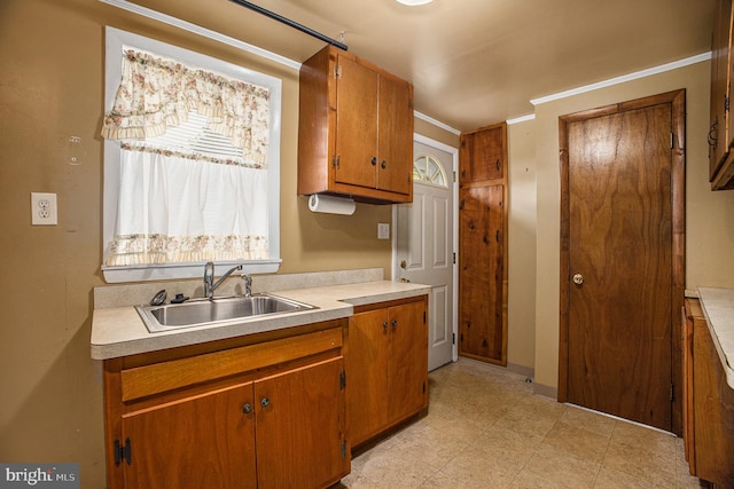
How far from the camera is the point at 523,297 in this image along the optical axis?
3.23 m

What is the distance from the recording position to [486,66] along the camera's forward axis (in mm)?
2299

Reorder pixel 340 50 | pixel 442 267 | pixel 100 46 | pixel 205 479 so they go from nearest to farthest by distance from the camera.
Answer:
pixel 205 479
pixel 100 46
pixel 340 50
pixel 442 267

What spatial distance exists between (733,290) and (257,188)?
2921 mm

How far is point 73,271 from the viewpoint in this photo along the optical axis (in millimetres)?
1543

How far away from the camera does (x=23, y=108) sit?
1444 mm

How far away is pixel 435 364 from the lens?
332 cm

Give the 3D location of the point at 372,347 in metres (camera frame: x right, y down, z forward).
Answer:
(0.03, 0.60, 1.98)

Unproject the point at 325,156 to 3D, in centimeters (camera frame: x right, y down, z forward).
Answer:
(-25, -52, 202)

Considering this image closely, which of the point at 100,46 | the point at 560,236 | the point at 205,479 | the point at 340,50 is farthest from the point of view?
the point at 560,236

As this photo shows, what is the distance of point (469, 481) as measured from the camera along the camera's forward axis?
176 cm

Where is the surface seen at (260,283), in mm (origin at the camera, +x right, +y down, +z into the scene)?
(-644, 237, 2070)

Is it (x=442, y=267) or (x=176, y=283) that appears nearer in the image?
(x=176, y=283)

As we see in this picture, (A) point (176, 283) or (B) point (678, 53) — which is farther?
(B) point (678, 53)

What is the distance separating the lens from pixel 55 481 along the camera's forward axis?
146 centimetres

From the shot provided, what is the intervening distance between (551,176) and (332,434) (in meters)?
2.45

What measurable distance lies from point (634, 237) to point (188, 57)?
9.94ft

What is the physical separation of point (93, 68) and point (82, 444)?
1.73 m

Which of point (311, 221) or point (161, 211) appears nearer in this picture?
point (161, 211)

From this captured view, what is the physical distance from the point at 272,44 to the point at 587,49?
6.27ft

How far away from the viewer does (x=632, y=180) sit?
7.83ft

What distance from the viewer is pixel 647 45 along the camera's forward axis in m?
2.03

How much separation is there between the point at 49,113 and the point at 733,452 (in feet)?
11.2
